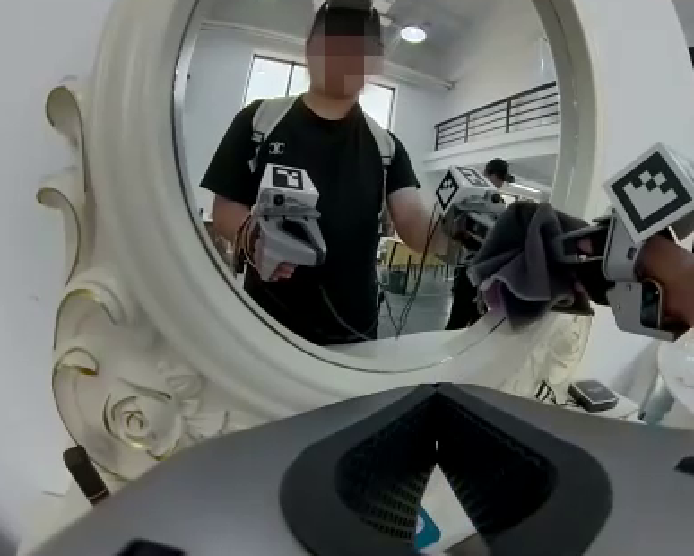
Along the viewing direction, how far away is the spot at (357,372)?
~26.0 cm
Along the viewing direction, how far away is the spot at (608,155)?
~24.6 cm
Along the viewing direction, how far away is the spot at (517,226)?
~26.7 cm
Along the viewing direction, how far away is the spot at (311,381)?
~21.9 cm
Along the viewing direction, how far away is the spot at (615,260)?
~15.1 cm
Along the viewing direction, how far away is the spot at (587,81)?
~21.5 cm
